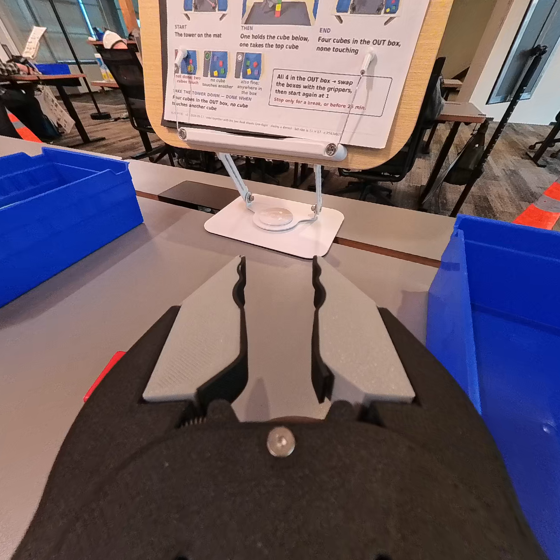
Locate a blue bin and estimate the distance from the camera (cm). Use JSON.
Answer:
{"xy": [60, 205], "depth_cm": 30.2}

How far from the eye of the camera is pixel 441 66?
1.24 meters

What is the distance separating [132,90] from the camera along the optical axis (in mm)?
2329

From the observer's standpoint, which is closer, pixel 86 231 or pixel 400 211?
pixel 86 231

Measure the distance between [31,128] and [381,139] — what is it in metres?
5.07

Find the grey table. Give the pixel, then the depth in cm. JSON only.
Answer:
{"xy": [90, 302], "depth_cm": 29.4}

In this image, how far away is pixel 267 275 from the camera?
331 mm

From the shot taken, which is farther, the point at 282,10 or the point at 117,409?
the point at 282,10

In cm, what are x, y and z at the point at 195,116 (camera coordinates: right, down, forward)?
(-10.8, -20.8, 29.9)

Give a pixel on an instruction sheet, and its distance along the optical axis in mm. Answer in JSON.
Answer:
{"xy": [281, 66], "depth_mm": 257}

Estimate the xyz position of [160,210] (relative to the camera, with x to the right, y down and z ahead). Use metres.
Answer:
(-0.239, -0.138, 0.468)

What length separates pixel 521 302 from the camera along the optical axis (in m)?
0.27

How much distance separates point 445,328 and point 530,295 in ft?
0.51

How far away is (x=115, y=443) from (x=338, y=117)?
1.013 feet

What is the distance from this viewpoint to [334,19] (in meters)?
0.23

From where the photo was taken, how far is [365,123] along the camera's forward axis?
0.810 ft

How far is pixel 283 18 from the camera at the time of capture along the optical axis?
0.798 ft

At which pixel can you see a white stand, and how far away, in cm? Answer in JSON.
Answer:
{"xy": [272, 227], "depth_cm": 40.7}

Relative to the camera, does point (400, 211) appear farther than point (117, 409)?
Yes

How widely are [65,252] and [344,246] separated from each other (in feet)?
1.34

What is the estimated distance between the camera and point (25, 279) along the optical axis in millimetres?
297
